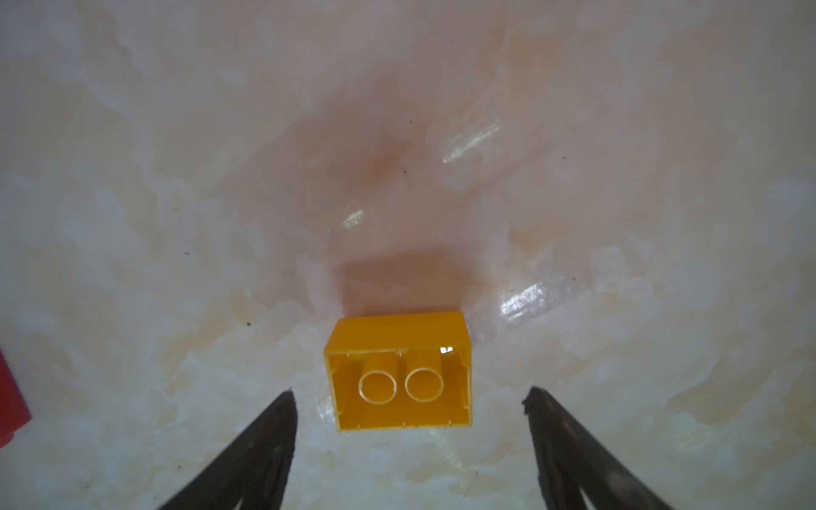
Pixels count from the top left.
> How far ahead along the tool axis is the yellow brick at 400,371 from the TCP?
0.012 m
